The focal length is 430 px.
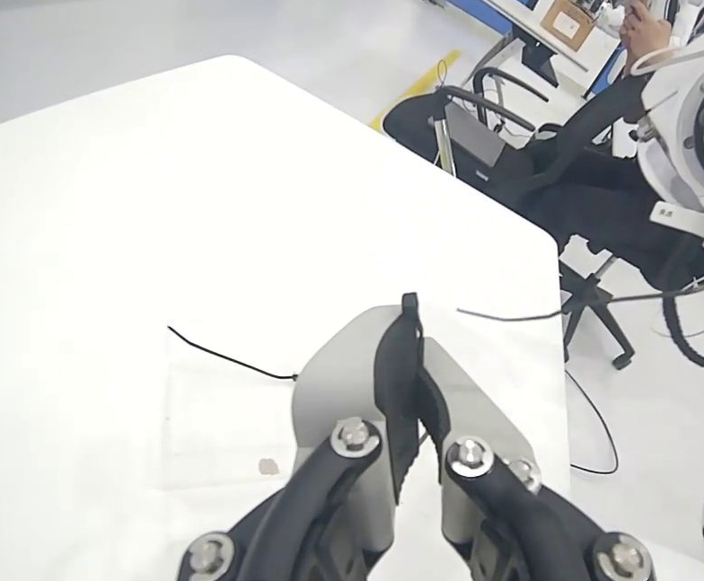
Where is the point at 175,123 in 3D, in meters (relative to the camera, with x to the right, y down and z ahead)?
(-0.194, -0.184, 0.520)

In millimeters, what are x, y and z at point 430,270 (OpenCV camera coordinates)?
(92, -23, 496)

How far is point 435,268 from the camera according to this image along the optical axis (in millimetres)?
506

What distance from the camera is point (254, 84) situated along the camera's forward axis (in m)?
0.664

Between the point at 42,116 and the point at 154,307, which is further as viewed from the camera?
the point at 42,116

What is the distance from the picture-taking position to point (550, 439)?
372 millimetres

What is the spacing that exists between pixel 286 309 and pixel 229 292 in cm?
4.7

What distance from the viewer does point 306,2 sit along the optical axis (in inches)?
140.66

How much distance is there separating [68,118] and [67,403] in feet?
1.037

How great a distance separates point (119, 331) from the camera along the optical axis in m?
0.311

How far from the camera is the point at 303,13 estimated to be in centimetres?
329.1

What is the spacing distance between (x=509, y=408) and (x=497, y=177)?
0.905 metres

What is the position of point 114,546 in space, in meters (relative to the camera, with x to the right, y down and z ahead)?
(-0.122, 0.130, 0.217)

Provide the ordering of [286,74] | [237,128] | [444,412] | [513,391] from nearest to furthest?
[444,412] < [513,391] < [237,128] < [286,74]

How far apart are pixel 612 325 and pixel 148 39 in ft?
7.814

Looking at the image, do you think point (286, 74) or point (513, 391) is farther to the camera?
point (286, 74)

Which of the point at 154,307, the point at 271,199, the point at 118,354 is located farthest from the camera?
the point at 271,199

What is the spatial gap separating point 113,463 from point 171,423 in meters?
0.038

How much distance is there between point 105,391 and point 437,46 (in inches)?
186.91

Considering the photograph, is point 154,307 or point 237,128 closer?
point 154,307

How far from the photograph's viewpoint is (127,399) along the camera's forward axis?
0.910 ft

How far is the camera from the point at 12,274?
0.314 meters

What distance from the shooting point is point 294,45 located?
2.789 meters
